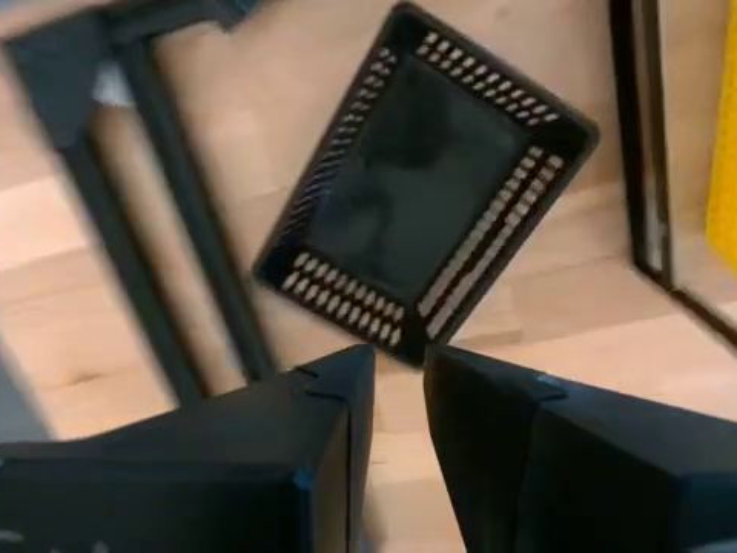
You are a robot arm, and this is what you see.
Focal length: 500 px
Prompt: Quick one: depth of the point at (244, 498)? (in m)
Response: Maybe 0.035 m.

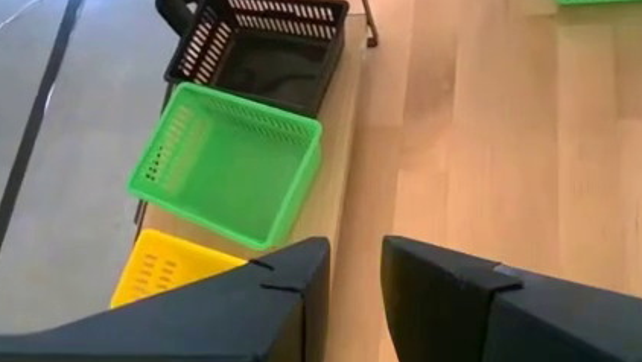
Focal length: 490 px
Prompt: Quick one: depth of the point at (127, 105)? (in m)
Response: Maybe 1.644 m.

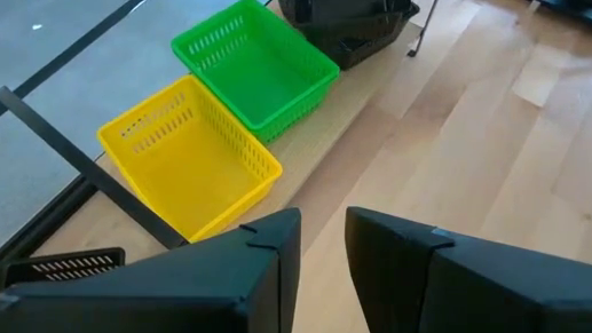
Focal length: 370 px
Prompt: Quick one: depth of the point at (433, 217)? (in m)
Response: Maybe 0.422 m.

